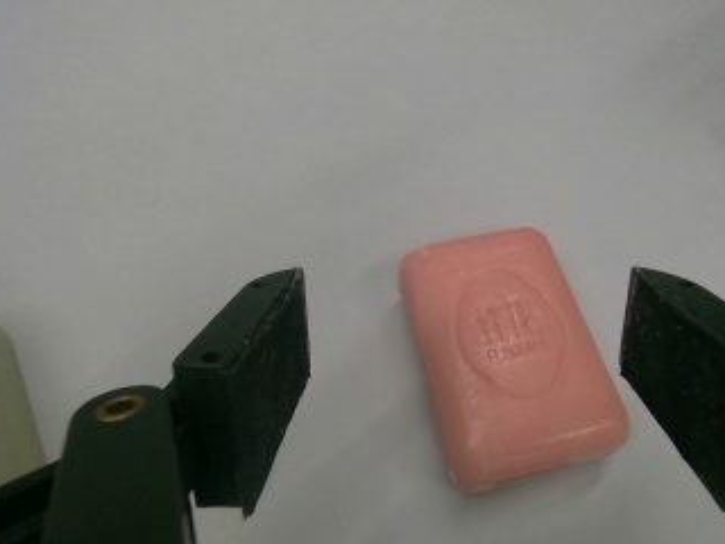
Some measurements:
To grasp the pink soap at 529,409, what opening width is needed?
About 5.1 cm.
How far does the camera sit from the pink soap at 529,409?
About 13.7 cm.
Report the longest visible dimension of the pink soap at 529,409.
About 7.4 cm.
